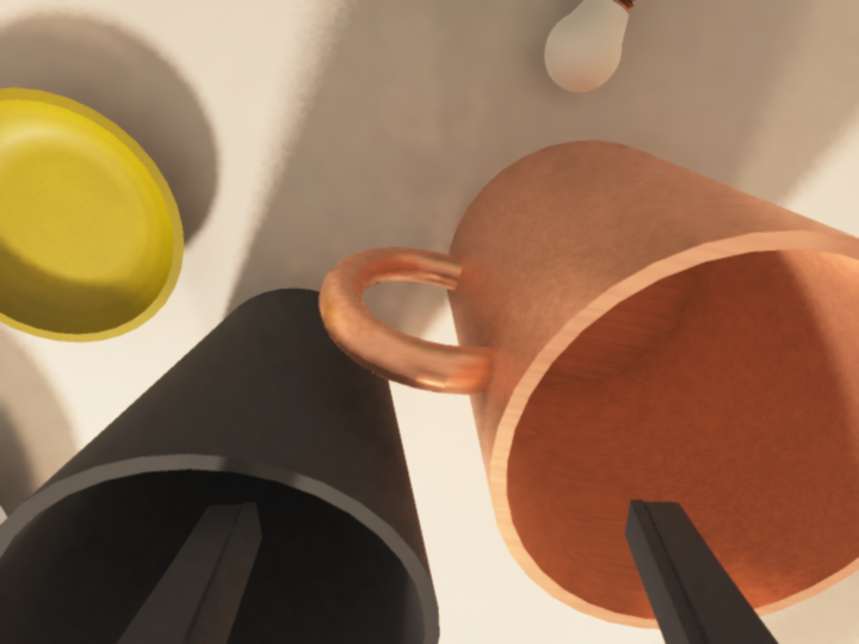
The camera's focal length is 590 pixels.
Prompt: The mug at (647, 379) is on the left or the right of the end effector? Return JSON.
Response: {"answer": "right"}

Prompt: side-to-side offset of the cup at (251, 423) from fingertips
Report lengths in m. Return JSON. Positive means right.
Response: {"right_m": -0.035}

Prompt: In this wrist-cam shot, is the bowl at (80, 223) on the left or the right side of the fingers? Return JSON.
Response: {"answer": "left"}

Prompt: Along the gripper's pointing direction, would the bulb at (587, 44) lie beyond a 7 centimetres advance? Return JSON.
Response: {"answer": true}

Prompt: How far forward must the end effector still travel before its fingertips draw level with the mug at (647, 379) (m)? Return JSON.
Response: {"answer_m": 0.094}

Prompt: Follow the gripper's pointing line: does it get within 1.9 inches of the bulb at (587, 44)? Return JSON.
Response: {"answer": false}

